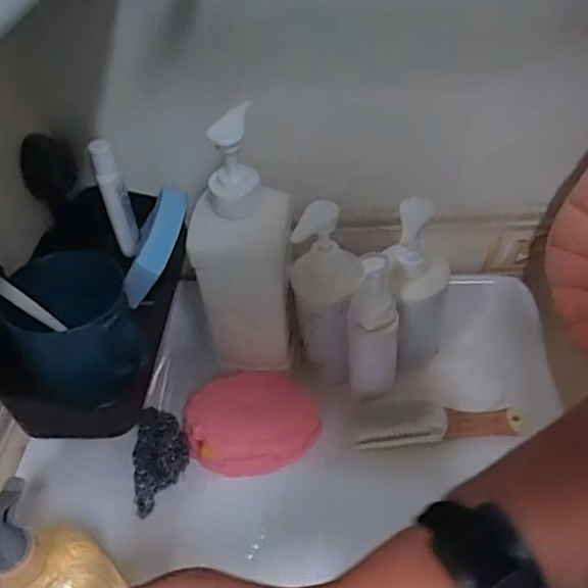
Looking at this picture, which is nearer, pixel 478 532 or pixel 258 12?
pixel 478 532

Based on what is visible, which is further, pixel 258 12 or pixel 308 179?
pixel 308 179

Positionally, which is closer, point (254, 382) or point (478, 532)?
point (478, 532)

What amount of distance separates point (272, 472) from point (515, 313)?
29.3cm

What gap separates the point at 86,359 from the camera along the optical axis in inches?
17.92

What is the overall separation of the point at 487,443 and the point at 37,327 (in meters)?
0.393

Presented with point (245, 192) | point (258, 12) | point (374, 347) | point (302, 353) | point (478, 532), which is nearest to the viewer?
point (478, 532)

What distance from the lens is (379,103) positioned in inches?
17.86

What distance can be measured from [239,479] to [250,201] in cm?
25.8

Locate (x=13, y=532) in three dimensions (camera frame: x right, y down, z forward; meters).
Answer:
(-0.165, 0.140, 0.349)

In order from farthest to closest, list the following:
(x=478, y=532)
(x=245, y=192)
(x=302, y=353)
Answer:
1. (x=302, y=353)
2. (x=245, y=192)
3. (x=478, y=532)

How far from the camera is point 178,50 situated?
54.0 centimetres

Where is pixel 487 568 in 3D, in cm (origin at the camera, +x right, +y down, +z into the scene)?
(8.4, 11.9, 25.6)

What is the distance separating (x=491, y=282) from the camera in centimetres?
63.4

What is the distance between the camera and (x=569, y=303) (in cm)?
58.9

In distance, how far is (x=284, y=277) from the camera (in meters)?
0.504

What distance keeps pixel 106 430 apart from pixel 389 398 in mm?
254

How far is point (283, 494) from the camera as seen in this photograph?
1.782ft

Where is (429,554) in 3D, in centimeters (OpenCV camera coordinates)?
(6.1, 11.8, 26.8)

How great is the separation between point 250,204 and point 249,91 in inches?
5.07

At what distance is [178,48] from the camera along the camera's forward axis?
1.763 ft

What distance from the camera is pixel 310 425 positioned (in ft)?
1.788

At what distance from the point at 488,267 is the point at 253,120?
299mm
